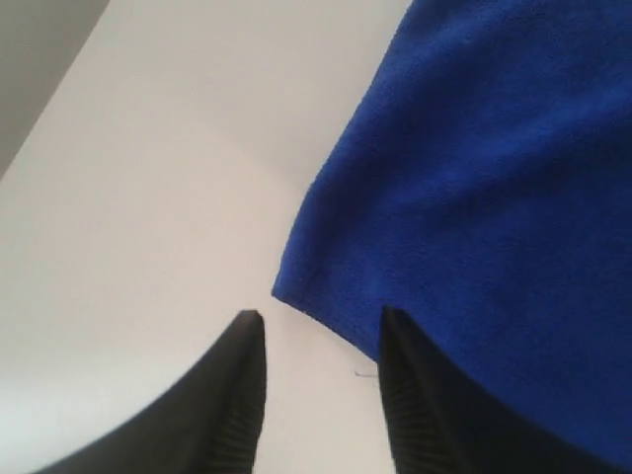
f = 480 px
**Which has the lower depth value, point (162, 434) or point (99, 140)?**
point (162, 434)

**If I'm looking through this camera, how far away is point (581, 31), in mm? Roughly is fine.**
192 mm

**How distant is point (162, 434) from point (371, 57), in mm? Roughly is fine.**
211 mm

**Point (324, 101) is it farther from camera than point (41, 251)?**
no

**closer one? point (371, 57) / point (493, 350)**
point (493, 350)

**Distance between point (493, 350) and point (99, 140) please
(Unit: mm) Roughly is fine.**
273 mm

